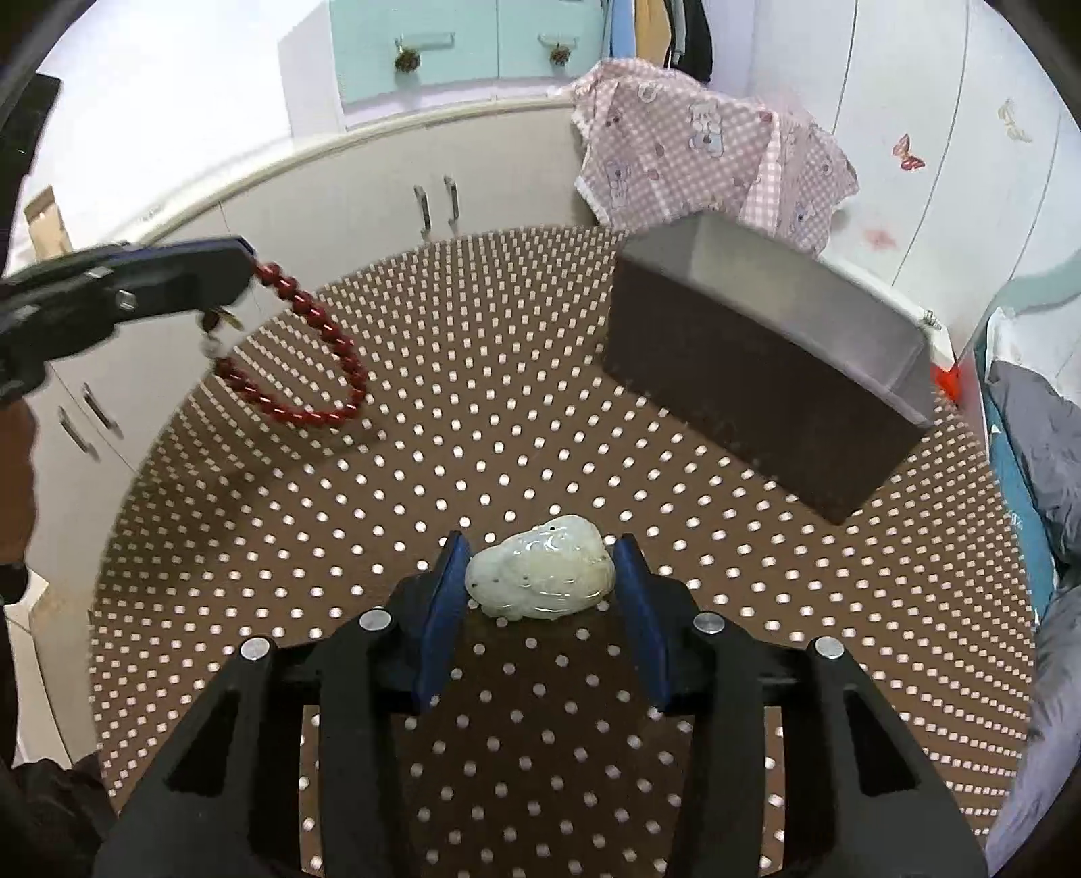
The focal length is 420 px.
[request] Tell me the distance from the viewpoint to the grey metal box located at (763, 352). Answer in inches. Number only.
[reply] 5.2
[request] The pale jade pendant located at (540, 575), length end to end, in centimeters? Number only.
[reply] 4.2
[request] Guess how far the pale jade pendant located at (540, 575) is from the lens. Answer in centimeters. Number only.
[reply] 11.4
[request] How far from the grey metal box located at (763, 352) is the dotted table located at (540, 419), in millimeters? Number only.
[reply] 99
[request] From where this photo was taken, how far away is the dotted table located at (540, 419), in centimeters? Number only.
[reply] 18.6
